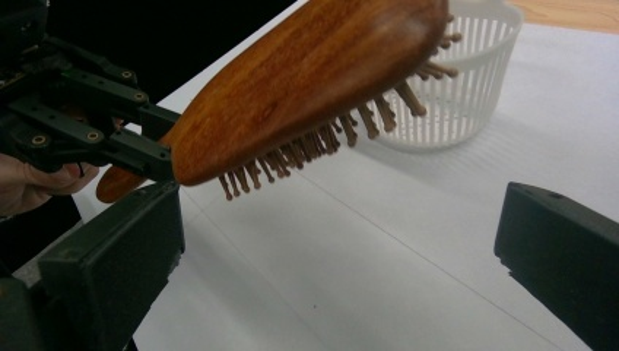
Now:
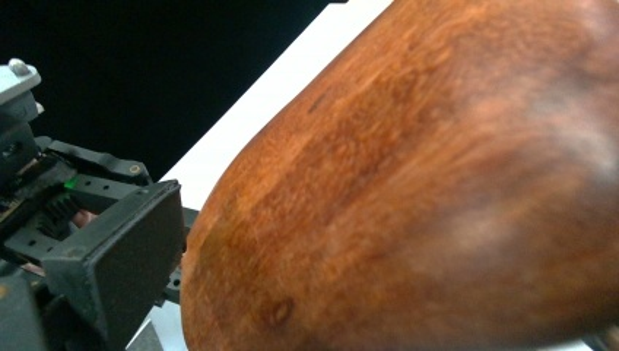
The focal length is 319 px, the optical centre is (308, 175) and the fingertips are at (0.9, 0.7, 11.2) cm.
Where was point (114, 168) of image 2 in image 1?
[108, 70]
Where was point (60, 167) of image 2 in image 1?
[60, 57]
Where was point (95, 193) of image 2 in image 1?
[90, 85]
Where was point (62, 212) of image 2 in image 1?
[54, 97]
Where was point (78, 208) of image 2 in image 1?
[68, 97]
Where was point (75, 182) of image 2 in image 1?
[71, 73]
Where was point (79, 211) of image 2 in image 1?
[66, 102]
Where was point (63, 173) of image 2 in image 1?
[62, 62]
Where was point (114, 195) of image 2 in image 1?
[108, 89]
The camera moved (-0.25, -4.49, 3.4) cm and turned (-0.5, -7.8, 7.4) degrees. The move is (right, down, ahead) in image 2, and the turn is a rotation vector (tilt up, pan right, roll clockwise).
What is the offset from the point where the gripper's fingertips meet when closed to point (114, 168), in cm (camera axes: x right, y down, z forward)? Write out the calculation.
Same point in image 1: (108, 70)
Lens distortion: small
Corrected for the turn = (108, 70) rotated by (0.5, 7.8, -7.4) degrees = (153, 97)
Shift in y = 97 - 168 = -71 px
Pixels from centre = 97 - 175 = -78 px
Depth = (focal length · move down - pixels from centre · move ahead) / shift = (319 · (-4.49) - (-78) · 3.4) / (-71) = (-1432.31 - (-265.2)) / (-71) = -1167.11 / (-71) = 16.4 cm
Right of the camera = (x - centre x) · depth / focal length = (114 - 308) · 16.4 / 319 = -10.0 cm
Down from the camera = (y - centre y) · depth / focal length = (168 - 175) · 16.4 / 319 = -0.4 cm
From the fingertips = (right, down, depth) - fingertips = (-10.0, -0.4, 16.4) - (0.9, 0.7, 11.2) = (-10.9, -1.1, 5.2) cm
Between the fingers? no
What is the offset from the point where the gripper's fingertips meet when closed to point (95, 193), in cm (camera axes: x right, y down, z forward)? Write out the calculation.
Same point in image 1: (90, 85)
Lens distortion: small
Corrected for the turn = (90, 85) rotated by (0.5, 7.8, -7.4) degrees = (139, 113)
Shift in y = 113 - 193 = -80 px
Pixels from centre = 113 - 175 = -62 px
Depth = (focal length · move down - pixels from centre · move ahead) / shift = (319 · (-4.49) - (-62) · 3.4) / (-80) = (-1432.31 - (-210.8)) / (-80) = -1221.51 / (-80) = 15.3 cm
Right of the camera ≈ -10.4 cm
Down from the camera ≈ 0.9 cm
From the fingertips = (right, down, depth) - fingertips = (-10.4, 0.9, 15.3) - (0.9, 0.7, 11.2) = (-11.3, 0.2, 4.1) cm
Between the fingers? no
